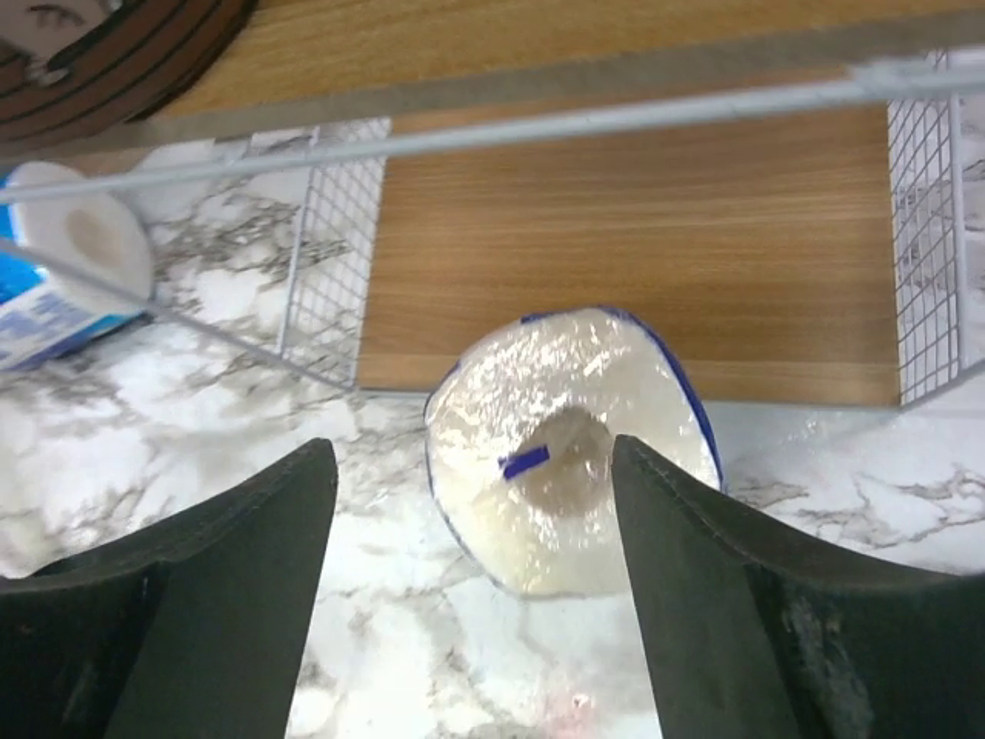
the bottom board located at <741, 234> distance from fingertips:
23.8 cm.
